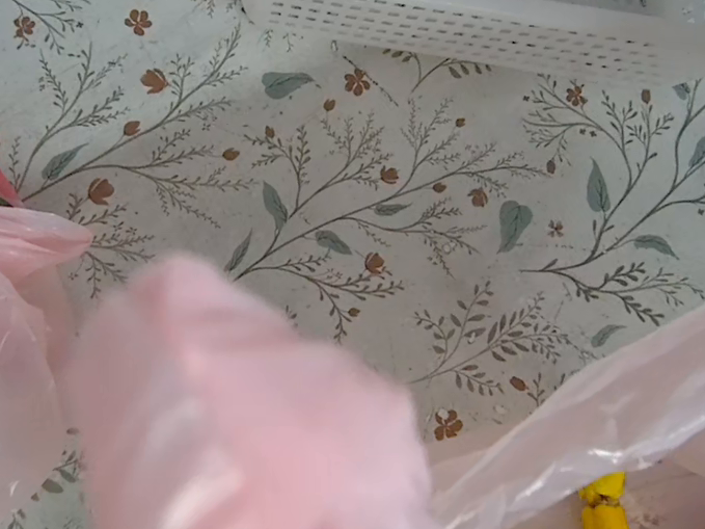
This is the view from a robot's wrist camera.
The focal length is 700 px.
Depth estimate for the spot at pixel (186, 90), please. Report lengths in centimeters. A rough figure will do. 41
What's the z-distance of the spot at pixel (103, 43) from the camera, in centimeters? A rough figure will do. 41
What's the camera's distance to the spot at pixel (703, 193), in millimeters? 463
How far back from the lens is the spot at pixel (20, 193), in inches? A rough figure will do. 15
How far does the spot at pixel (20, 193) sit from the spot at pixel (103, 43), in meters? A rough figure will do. 0.10
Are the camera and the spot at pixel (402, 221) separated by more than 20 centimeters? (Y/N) Y
